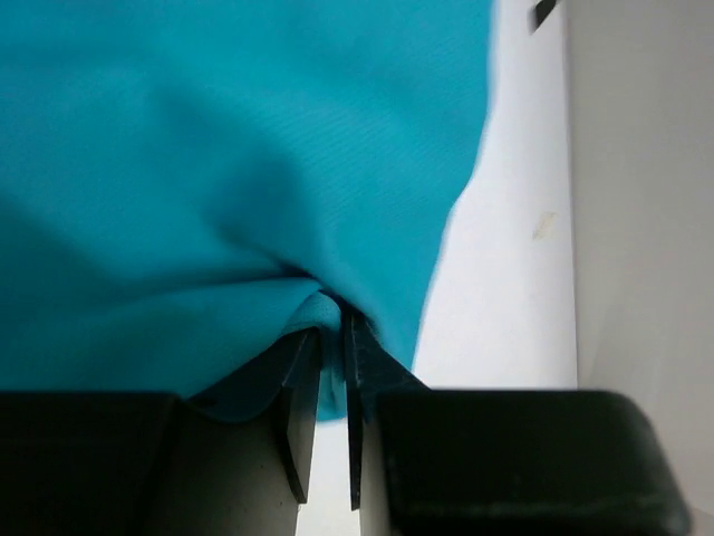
What's the depth of the teal cloth located at x=224, y=168 in this frame?
12.2 cm

What's the range from the camera to the surface at x=56, y=162?
10.4 cm

I'm wondering how far the surface at x=56, y=162 is from the teal cloth located at x=224, y=168.
4.0 cm

